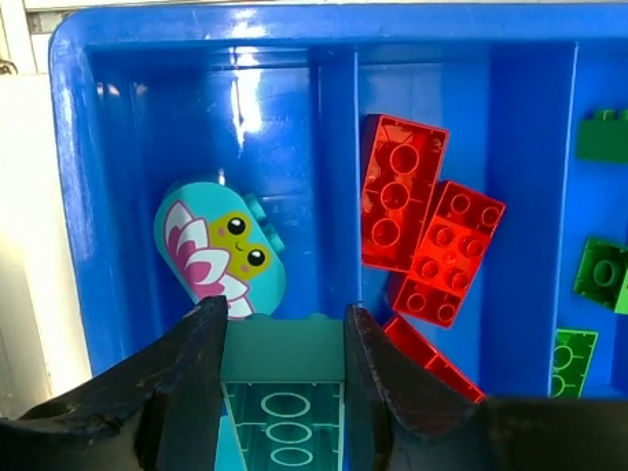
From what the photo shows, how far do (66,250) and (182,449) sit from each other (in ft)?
0.56

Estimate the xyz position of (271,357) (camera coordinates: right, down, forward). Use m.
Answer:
(-0.011, 0.030, 0.133)

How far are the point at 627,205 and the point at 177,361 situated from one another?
0.869 ft

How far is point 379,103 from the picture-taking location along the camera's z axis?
9.55 inches

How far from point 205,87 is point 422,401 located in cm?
18.0

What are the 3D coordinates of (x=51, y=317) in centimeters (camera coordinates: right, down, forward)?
(-11.8, 3.7, 23.9)

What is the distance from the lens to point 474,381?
281 millimetres

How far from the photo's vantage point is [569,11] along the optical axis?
16.8 cm

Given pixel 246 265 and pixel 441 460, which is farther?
pixel 246 265

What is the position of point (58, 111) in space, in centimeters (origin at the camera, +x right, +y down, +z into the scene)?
(-6.9, -3.3, 14.5)

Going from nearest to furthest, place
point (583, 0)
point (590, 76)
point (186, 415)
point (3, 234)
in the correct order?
point (186, 415) < point (3, 234) < point (590, 76) < point (583, 0)

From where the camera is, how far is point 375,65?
23.8 cm

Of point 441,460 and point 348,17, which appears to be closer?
point 441,460

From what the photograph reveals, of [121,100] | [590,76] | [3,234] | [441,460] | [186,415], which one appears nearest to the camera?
[441,460]

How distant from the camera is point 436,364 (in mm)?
234

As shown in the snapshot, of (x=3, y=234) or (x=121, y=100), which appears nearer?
(x=121, y=100)

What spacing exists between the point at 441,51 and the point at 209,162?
0.341 feet

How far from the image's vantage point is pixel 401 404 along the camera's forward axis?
7.8 centimetres

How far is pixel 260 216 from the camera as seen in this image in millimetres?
214

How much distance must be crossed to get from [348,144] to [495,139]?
0.09 meters

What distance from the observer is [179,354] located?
10.0cm

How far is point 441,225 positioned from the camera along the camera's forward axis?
0.24 metres

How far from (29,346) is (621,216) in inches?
11.81
